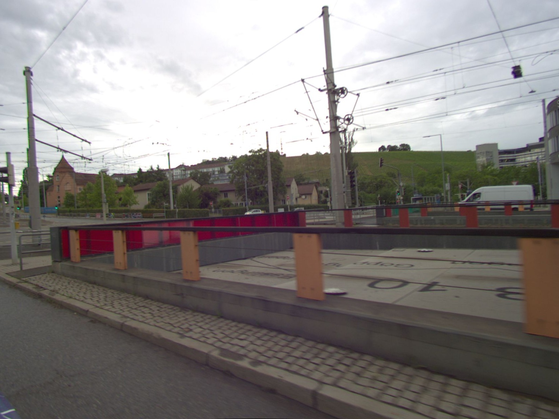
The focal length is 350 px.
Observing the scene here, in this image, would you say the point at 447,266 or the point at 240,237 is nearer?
the point at 447,266

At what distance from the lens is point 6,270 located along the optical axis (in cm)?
823

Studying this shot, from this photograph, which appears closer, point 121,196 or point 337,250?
point 337,250

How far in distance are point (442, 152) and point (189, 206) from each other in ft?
152

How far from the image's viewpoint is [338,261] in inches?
362

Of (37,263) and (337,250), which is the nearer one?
(37,263)

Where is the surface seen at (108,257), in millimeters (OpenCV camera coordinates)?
(-4060, 1111, 8028)

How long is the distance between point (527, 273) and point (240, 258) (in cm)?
755

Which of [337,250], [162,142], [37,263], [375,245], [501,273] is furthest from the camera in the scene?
[162,142]

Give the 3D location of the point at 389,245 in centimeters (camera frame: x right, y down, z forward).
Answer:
(372, 119, 1221)

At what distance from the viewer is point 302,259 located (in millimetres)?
9968

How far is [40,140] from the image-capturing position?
19.3 metres

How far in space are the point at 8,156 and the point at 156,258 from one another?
17.7 feet

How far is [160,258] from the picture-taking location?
9.20 m

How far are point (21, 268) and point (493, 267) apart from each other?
423 inches

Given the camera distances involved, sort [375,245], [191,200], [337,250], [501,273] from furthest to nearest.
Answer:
[191,200] → [375,245] → [337,250] → [501,273]

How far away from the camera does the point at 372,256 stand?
33.6 feet

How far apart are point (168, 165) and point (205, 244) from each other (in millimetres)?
59446

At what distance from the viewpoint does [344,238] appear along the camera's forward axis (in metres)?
13.2

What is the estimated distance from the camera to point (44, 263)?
9380mm

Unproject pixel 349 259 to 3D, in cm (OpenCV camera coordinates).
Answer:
(188, 131, 965)

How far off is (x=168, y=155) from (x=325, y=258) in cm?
6149

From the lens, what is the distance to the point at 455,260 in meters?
7.86
